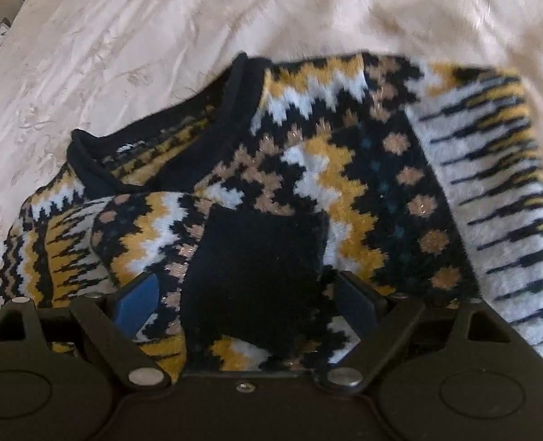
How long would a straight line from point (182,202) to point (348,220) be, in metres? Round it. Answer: roughly 0.09 metres
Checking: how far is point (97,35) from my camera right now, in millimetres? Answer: 355 millimetres from the camera.
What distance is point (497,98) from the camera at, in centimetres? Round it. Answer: It's 13 centimetres away.
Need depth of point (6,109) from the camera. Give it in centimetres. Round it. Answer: I'd estimate 45 centimetres.
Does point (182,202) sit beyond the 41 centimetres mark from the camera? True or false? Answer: false
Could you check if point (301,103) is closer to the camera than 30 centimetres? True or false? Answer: true
